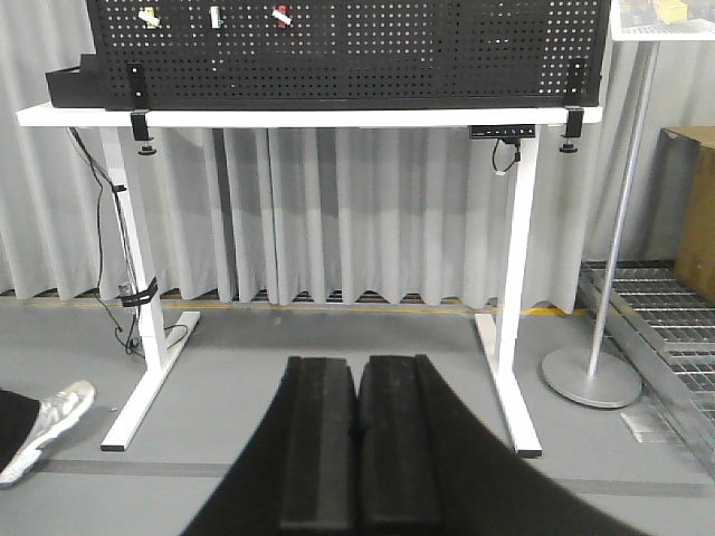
1. At what distance from the camera does the spot at pixel (x=524, y=407) appear? Answer in a sentence.
From the viewpoint of this photo, the spot at pixel (x=524, y=407) is 1.52 m away.
2. Please report the distance between the lens and the spot at pixel (x=172, y=98). Answer in a sentence.
The spot at pixel (x=172, y=98) is at a depth of 1.13 m.
3. Can you tell how far the spot at pixel (x=666, y=213) is from the camera? Answer in a sentence.
The spot at pixel (x=666, y=213) appears at a camera distance of 2.07 m.
4. How far off is the spot at pixel (x=56, y=356) from whoever took this picture? Answer in a sentence.
The camera depth at the spot at pixel (x=56, y=356) is 1.81 m.
5. Give the 3D distance separating the spot at pixel (x=172, y=98) and the spot at pixel (x=380, y=178). Answer in a sentence.
Measured in 3D, the distance from the spot at pixel (x=172, y=98) to the spot at pixel (x=380, y=178) is 0.88 m.
6. Which would the camera see as farther away: the spot at pixel (x=380, y=178) or the spot at pixel (x=556, y=384)? Answer in a sentence.
Of the spot at pixel (x=380, y=178) and the spot at pixel (x=556, y=384), the one with the larger depth is the spot at pixel (x=380, y=178).
